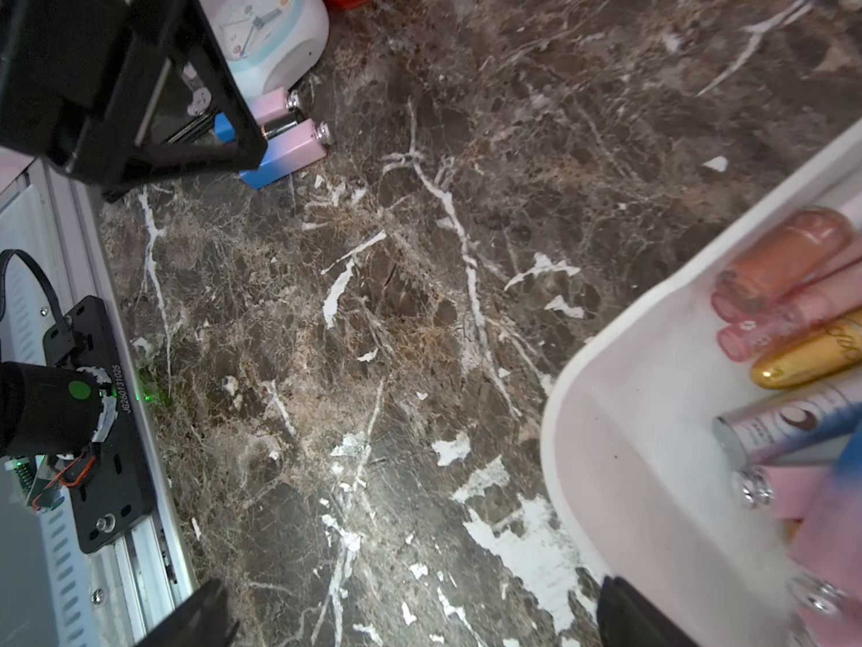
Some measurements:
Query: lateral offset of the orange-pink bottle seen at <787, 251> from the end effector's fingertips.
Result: right 16.0 centimeters
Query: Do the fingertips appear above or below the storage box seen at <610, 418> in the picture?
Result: below
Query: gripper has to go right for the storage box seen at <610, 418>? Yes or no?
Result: yes
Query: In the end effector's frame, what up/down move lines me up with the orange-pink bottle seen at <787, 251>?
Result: up 4.8 centimeters
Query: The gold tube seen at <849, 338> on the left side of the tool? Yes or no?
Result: no
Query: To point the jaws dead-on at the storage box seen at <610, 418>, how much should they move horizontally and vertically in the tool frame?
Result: right 10.5 centimeters, down 3.7 centimeters
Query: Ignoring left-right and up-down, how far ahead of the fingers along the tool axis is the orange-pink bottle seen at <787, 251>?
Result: 10.4 centimeters
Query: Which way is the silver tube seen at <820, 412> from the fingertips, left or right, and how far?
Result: right 17.3 centimeters
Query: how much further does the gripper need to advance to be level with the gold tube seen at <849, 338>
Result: 9.1 centimeters
